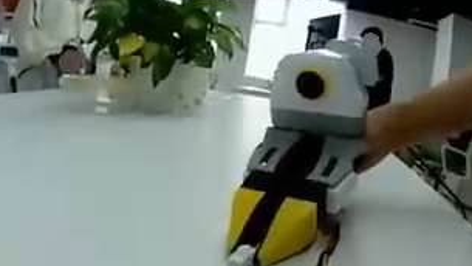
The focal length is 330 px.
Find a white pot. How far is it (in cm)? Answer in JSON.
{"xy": [178, 96], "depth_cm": 69.7}
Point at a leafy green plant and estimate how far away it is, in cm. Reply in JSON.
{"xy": [144, 27], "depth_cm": 60.6}
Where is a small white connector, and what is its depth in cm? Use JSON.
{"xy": [237, 263], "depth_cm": 17.5}
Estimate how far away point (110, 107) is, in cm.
68.1
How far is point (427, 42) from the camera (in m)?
4.419
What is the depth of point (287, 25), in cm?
493.1
